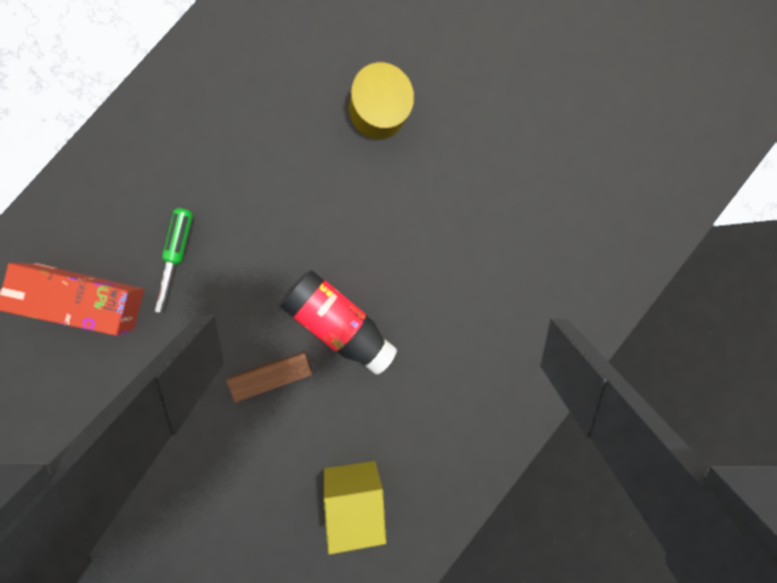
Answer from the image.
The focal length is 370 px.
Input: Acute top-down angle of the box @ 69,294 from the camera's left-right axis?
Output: Approx. 15 deg.
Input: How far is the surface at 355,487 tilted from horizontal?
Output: Approx. 89 deg.
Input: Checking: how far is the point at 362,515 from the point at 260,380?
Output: Approx. 148 mm.
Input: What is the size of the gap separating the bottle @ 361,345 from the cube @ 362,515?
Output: Approx. 95 mm.
